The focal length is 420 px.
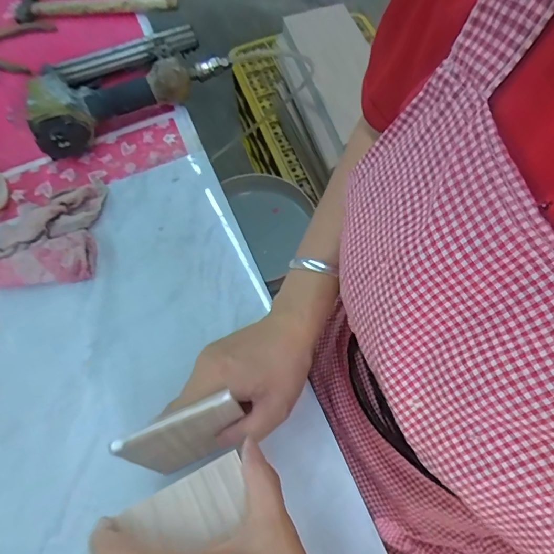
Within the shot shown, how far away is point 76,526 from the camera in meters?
0.356

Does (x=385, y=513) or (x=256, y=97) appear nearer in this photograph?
(x=385, y=513)

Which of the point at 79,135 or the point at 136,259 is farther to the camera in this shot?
the point at 79,135

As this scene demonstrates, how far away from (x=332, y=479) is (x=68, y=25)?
75.6cm

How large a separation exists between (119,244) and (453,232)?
37.7 centimetres

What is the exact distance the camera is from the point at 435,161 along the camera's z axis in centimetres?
19.5

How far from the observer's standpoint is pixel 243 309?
1.404 ft

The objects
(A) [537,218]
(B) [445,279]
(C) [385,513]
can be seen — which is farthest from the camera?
(C) [385,513]

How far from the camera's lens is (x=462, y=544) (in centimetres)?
33.4

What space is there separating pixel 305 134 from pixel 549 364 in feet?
2.528

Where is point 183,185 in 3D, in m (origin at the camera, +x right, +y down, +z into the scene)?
(-0.110, -0.107, 0.493)

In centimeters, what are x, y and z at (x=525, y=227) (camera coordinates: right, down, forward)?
(9.7, -1.9, 16.2)

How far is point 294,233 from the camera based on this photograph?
0.897 meters

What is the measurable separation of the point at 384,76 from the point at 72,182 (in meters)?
0.407

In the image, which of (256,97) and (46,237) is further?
(256,97)

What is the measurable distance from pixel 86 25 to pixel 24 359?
564mm

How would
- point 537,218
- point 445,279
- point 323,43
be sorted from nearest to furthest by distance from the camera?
point 537,218 < point 445,279 < point 323,43

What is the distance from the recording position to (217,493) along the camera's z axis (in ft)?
0.881

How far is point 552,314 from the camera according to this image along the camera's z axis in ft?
0.538

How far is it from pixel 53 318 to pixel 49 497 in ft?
0.547

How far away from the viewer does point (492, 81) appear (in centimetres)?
17.3

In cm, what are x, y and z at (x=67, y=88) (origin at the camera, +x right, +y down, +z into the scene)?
(-25.7, -23.0, 51.2)

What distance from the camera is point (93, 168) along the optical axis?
1.729 ft
